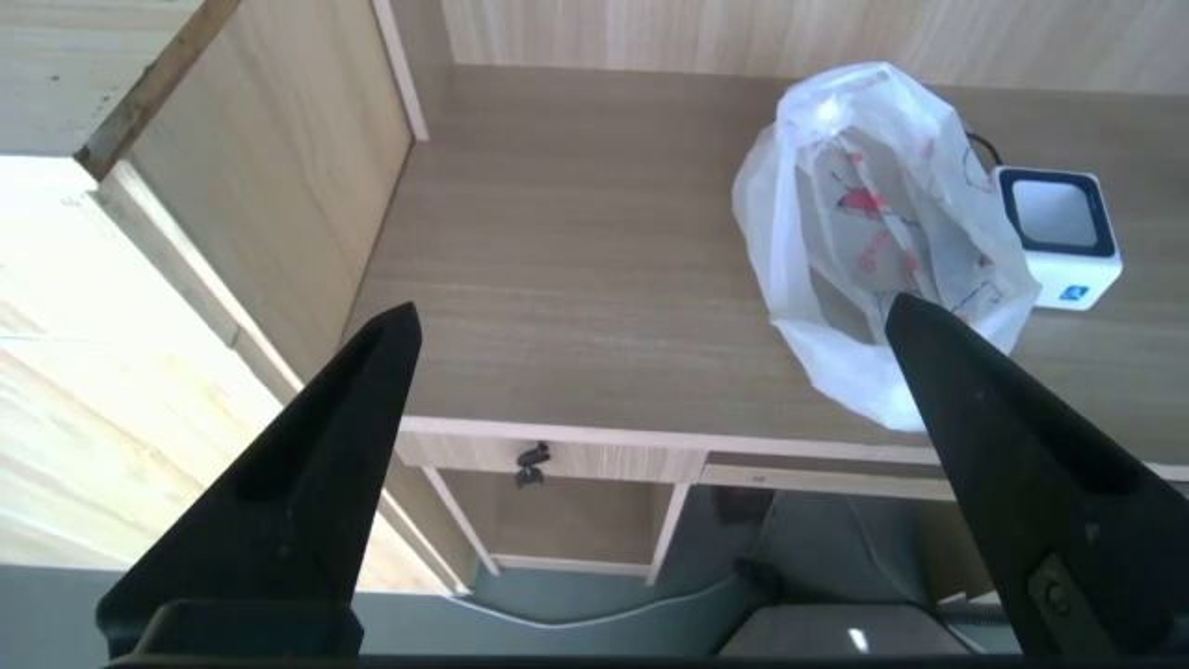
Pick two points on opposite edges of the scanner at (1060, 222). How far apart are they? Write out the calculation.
Real span ≈ 12.3 cm
Endpoints: (1044, 171), (1087, 310)
Apparent span = √((1087 − 1044)² + (310 − 171)²) = 145 px
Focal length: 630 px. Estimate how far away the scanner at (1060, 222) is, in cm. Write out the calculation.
Depth = focal length × real span ÷ apparent span = 630 × 12.3 ÷ 145 = 53.4 cm
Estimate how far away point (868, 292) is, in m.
0.53
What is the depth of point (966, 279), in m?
0.48
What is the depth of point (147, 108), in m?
0.29
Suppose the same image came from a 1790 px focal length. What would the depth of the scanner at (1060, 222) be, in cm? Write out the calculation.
Depth = focal length × real span ÷ apparent span = 1790 × 12.3 ÷ 145 = 151.8 cm
